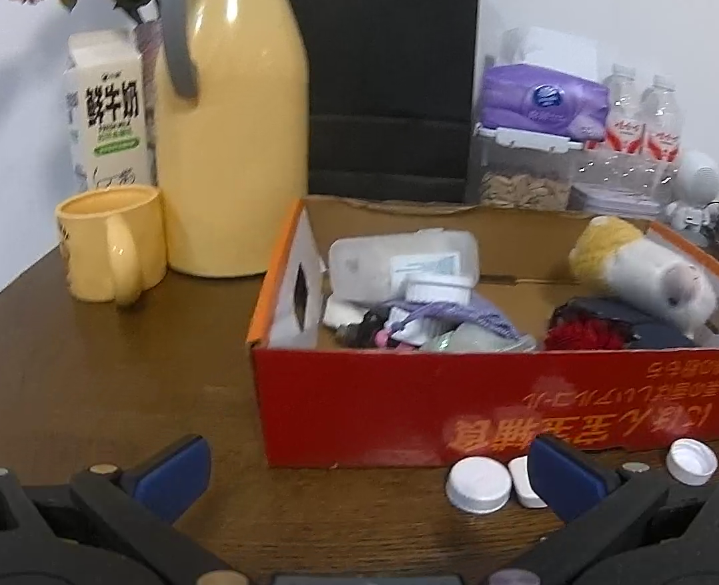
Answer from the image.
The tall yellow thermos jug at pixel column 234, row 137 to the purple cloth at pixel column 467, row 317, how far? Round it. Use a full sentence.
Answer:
The real-world distance between the tall yellow thermos jug at pixel column 234, row 137 and the purple cloth at pixel column 467, row 317 is approximately 24 cm.
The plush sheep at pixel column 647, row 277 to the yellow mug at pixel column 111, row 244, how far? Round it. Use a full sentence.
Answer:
The real-world distance between the plush sheep at pixel column 647, row 277 and the yellow mug at pixel column 111, row 244 is approximately 38 cm.
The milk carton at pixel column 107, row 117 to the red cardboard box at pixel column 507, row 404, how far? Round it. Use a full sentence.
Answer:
The real-world distance between the milk carton at pixel column 107, row 117 and the red cardboard box at pixel column 507, row 404 is approximately 46 cm.
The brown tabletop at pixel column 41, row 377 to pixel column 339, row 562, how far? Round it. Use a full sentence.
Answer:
The real-world distance between the brown tabletop at pixel column 41, row 377 and pixel column 339, row 562 is approximately 24 cm.
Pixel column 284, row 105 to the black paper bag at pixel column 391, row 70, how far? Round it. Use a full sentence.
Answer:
The real-world distance between pixel column 284, row 105 and the black paper bag at pixel column 391, row 70 is approximately 15 cm.
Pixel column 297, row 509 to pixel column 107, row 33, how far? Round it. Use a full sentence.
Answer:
The real-world distance between pixel column 297, row 509 and pixel column 107, row 33 is approximately 50 cm.
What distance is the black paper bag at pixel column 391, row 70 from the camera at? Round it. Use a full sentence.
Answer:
Relative to the camera, the black paper bag at pixel column 391, row 70 sits at a depth of 48 cm.
